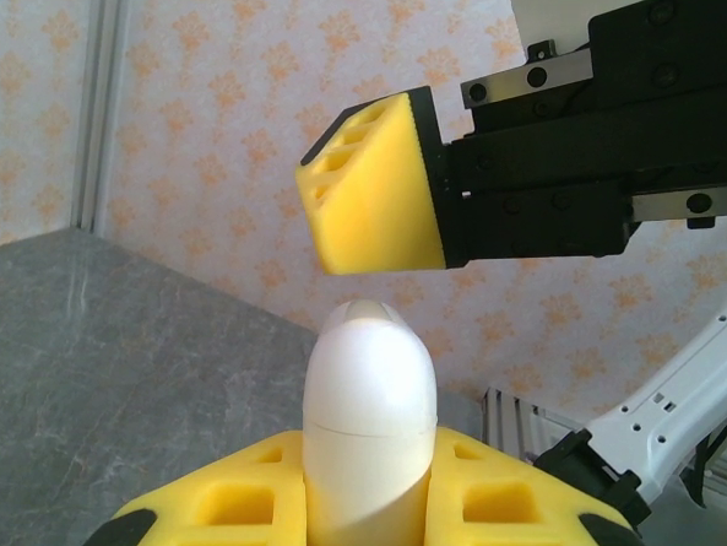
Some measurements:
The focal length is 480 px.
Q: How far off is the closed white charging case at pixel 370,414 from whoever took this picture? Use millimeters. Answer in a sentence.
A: The camera sees the closed white charging case at pixel 370,414 at a depth of 67 millimeters.
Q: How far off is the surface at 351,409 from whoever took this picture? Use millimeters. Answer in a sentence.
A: The camera sees the surface at 351,409 at a depth of 68 millimeters.
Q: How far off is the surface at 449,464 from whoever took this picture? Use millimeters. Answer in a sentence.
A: The camera sees the surface at 449,464 at a depth of 74 millimeters.
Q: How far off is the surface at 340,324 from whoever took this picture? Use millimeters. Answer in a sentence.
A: The camera sees the surface at 340,324 at a depth of 79 millimeters.
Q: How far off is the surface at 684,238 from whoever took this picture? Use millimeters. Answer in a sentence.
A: The camera sees the surface at 684,238 at a depth of 621 millimeters.
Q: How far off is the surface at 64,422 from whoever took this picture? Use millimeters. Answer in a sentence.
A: The camera sees the surface at 64,422 at a depth of 432 millimeters.
